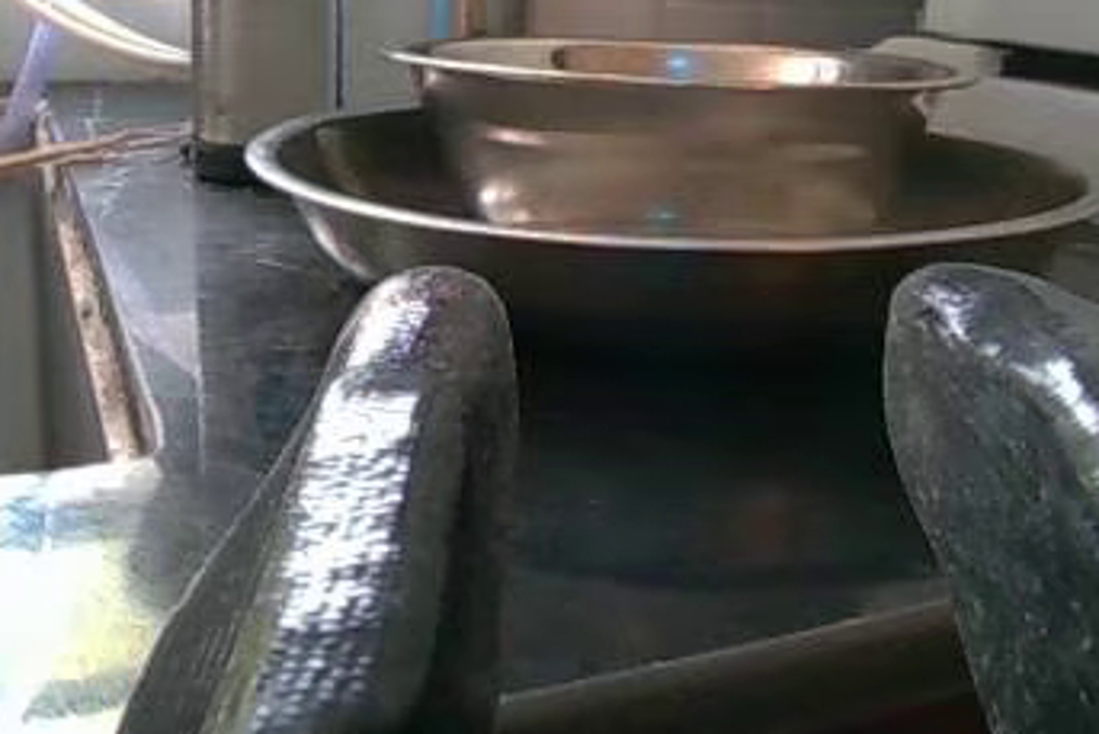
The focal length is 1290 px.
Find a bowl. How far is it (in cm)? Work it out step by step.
Pixel: (661, 139)
Edges: (441, 132), (915, 146)
Span in pixels = √((915 − 441)² + (146 − 132)²) = 474 px
True span ≈ 11.5 cm
Distance = focal length × true span ÷ span in pixels = 1290 × 11.5 ÷ 474 = 31.3 cm
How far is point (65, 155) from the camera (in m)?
0.448
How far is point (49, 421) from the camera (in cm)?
51.7
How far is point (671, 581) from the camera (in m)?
0.182
